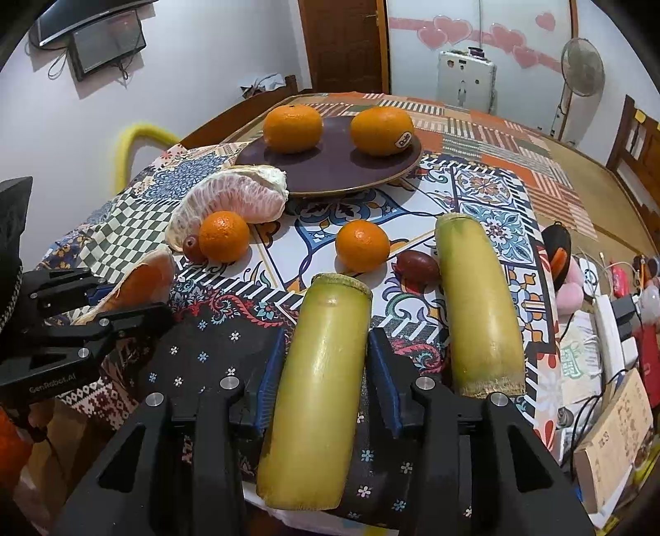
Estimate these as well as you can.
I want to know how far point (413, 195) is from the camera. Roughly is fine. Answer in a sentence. The distance between the lens and point (413, 195) is 21 centimetres.
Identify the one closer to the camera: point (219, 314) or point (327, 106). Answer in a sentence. When point (219, 314) and point (327, 106) are compared by distance to the camera, the closer is point (219, 314).
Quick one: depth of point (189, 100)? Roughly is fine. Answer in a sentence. The distance between the camera and point (189, 100) comes out to 115 centimetres.
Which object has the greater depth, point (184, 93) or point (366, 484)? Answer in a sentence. Between point (184, 93) and point (366, 484), the greater distance from the camera belongs to point (184, 93).
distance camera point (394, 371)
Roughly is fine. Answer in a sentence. Relative to the camera, point (394, 371) sits at a depth of 8 centimetres.
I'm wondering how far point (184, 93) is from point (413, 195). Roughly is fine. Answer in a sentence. The 3D distance between point (413, 195) and point (184, 93) comes to 163 centimetres.
